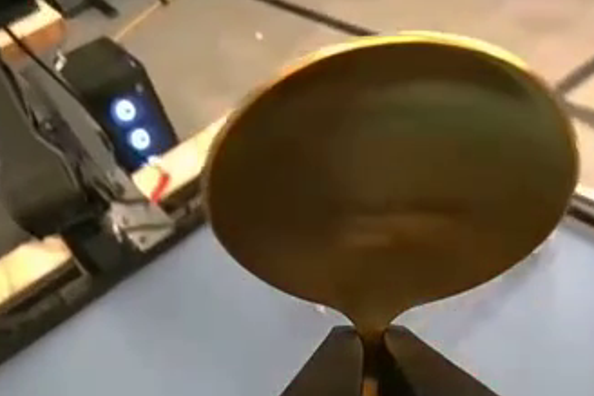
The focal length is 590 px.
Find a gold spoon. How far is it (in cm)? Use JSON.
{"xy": [390, 178], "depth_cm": 10.0}
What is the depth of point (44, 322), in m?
0.637
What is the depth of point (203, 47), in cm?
314.1
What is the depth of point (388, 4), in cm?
289.8
